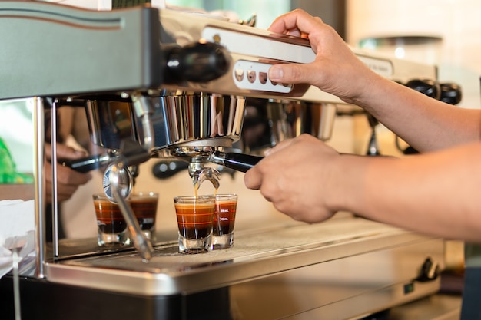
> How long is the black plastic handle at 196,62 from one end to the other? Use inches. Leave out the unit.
2.4
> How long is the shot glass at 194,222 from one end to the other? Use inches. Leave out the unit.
2.5
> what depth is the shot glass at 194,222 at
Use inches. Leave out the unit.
47.4
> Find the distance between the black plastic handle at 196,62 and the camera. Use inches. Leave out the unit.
41.6
